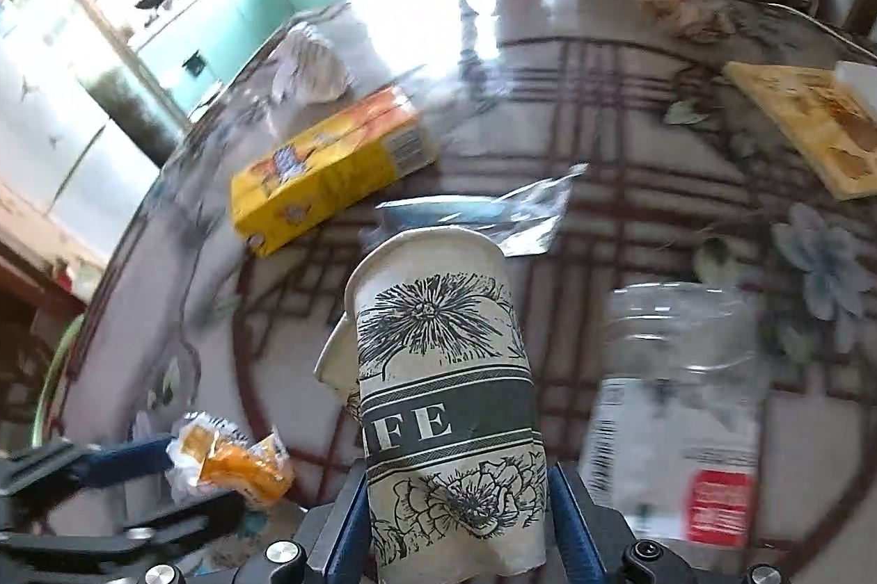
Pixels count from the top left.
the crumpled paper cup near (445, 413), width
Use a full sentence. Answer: The width across the crumpled paper cup near (445, 413) works out to 0.046 meters.
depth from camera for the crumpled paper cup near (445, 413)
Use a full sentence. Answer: Measured from the camera, the crumpled paper cup near (445, 413) is 0.103 meters away.
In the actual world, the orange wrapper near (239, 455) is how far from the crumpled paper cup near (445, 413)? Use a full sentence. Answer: The straight-line distance between the orange wrapper near (239, 455) and the crumpled paper cup near (445, 413) is 0.104 meters.
